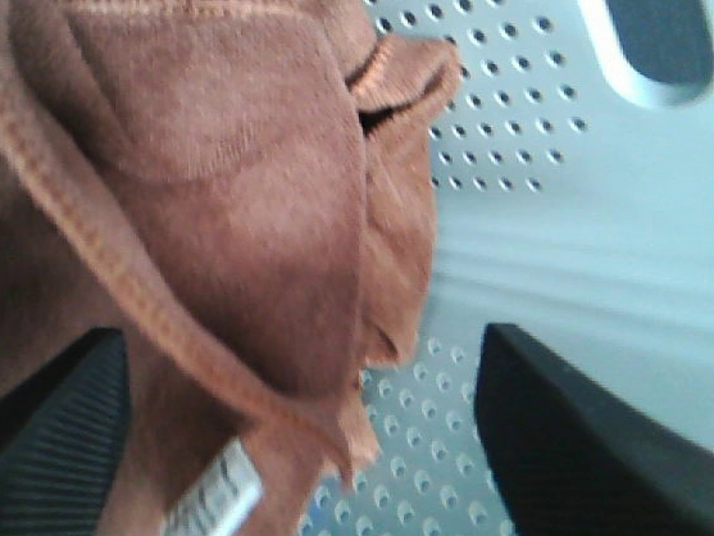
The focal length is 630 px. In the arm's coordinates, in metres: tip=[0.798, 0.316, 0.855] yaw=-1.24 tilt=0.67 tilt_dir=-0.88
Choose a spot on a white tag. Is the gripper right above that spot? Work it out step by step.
White tag: pixel (210, 498)
Going straight down, the gripper lands at: (225, 330)
Error right in the image ≈ -0.004 m
Error up in the image ≈ -0.038 m
Image right, in the arm's axes = (cos(yaw), sin(yaw)) = (cos(-1.24), sin(-1.24)) = (0.325, -0.946)
Image up, in the arm's axes = (-sin(yaw), cos(yaw)) = (0.946, 0.325)
Move = error right × image right + error up × image up = -0.004 × (0.325, -0.946) + (-0.038) × (0.946, 0.325) = (-0.037, -0.009) m
Goal = tip + move = (0.798, 0.316) + (-0.037, -0.009) = (0.761, 0.307) m
Length of the move = √((-0.037)² + (-0.009)²) = 0.038 m
Lined up (within 0.02 m)? 0.038 ≥ 0.02, so no
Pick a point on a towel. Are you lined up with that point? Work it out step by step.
Towel: pixel (213, 168)
Going straight down, the gripper lands at: (225, 330)
Error right in the image ≈ 0.010 m
Error up in the image ≈ 0.035 m
Image right, in the arm's axes = (cos(yaw), sin(yaw)) = (cos(-1.24), sin(-1.24)) = (0.325, -0.946)
Image up, in the arm's axes = (-sin(yaw), cos(yaw)) = (0.946, 0.325)
Move = error right × image right + error up × image up = 0.010 × (0.325, -0.946) + 0.035 × (0.946, 0.325) = (0.036, 0.002) m
Goal = tip + move = (0.798, 0.316) + (0.036, 0.002) = (0.834, 0.318) m
Length of the move = √(0.036² + 0.002²) = 0.036 m
Lined up (within 0.02 m)? 0.036 ≥ 0.02, so no
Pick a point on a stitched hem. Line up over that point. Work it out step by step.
Stitched hem: pixel (72, 219)
Going straight down, the gripper lands at: (225, 330)
Error right in the image ≈ -0.034 m
Error up in the image ≈ 0.028 m
Image right, in the arm's axes = (cos(yaw), sin(yaw)) = (cos(-1.24), sin(-1.24)) = (0.325, -0.946)
Image up, in the arm's axes = (-sin(yaw), cos(yaw)) = (0.946, 0.325)
Move = error right × image right + error up × image up = -0.034 × (0.325, -0.946) + 0.028 × (0.946, 0.325) = (0.015, 0.041) m
Goal = tip + move = (0.798, 0.316) + (0.015, 0.041) = (0.813, 0.357) m
Length of the move = √(0.015² + 0.041²) = 0.044 m
Lined up before moving (within 0.02 m)? 0.044 ≥ 0.02, so no
